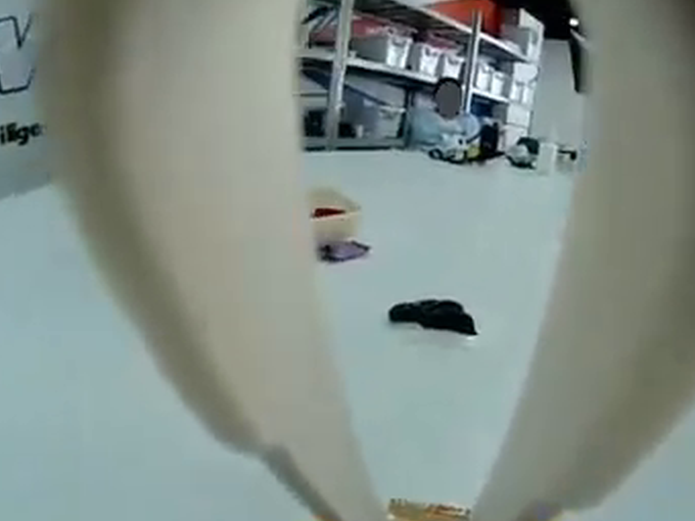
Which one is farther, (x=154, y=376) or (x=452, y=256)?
(x=452, y=256)

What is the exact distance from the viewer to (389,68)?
2838 millimetres

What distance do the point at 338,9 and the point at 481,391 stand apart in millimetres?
2784

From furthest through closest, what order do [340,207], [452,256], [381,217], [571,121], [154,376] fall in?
[571,121]
[381,217]
[340,207]
[452,256]
[154,376]

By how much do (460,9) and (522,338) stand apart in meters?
4.653

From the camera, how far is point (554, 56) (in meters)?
4.443

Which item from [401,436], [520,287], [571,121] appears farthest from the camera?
[571,121]

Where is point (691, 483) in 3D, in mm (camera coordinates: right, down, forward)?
(153, 95, 128)

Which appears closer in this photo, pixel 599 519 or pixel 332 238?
pixel 599 519

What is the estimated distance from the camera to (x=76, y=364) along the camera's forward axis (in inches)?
7.98

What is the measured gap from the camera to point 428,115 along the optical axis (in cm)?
260.7

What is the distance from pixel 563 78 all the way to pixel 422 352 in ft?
17.536

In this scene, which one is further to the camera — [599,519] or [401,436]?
[401,436]

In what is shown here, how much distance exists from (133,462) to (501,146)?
6.256 feet

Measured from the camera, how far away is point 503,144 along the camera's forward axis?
181.4 centimetres

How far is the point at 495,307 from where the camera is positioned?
0.972ft

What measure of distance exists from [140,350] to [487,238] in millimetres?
386

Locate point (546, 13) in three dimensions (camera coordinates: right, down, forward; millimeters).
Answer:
(2243, -3187, 4308)

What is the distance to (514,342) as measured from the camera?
24.9cm

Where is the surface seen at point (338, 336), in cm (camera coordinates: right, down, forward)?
(-0.6, 4.3, 24.6)

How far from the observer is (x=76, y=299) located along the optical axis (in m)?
0.280

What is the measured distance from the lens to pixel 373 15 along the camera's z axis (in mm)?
3114

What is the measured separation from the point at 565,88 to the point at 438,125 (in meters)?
3.030
